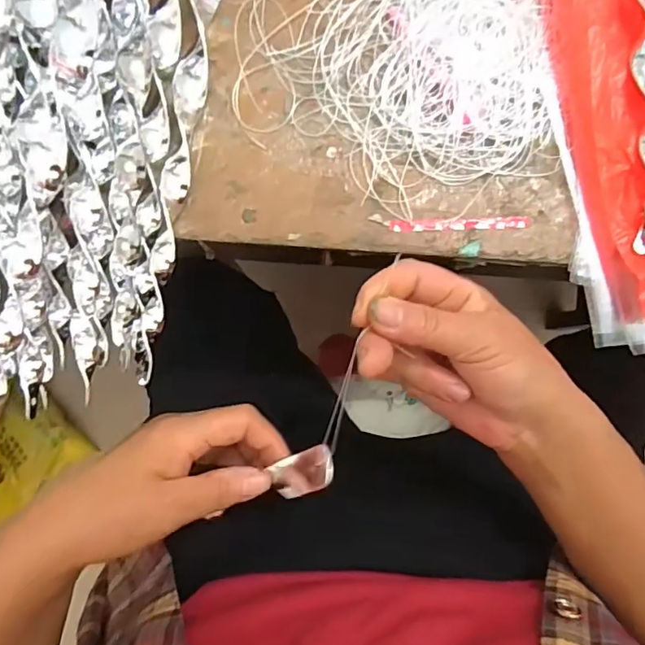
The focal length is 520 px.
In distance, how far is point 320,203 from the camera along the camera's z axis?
313 millimetres

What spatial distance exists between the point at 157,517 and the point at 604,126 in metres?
0.328

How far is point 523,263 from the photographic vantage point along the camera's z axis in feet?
1.020

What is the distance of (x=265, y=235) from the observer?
1.027ft

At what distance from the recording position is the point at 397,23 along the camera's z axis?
0.314 meters

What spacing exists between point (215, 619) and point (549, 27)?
0.389m

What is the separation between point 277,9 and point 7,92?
0.524ft

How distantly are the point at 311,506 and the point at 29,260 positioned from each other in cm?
28.6

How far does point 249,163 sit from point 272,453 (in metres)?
0.172

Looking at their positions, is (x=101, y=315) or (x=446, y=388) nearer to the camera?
(x=446, y=388)

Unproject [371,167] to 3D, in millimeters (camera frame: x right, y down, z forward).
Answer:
(31, -93, 313)

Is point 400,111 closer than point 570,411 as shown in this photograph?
No

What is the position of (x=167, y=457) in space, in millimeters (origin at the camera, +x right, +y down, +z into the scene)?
(-78, 70, 270)

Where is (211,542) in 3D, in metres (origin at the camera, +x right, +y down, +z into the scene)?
(-0.087, 0.175, 0.414)

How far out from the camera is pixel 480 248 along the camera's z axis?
31.1 centimetres

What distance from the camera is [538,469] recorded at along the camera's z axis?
0.875 ft

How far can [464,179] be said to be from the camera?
12.31 inches

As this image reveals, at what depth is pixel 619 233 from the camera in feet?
0.973

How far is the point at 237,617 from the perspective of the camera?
0.855 feet

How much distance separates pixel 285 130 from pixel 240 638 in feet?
0.903
